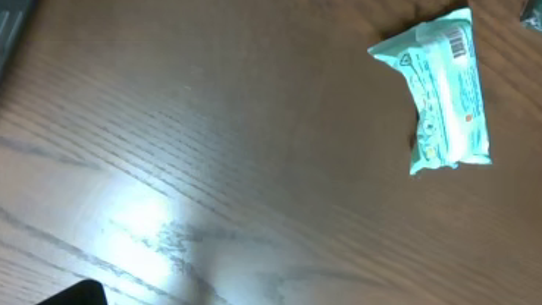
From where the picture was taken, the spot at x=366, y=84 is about 36.9cm away.
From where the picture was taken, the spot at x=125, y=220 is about 38.3cm away.
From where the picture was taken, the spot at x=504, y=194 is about 39.6cm away.
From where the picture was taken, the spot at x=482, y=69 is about 37.1cm away.
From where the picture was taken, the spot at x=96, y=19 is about 35.1cm away.
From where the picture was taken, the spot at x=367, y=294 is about 40.9cm away.
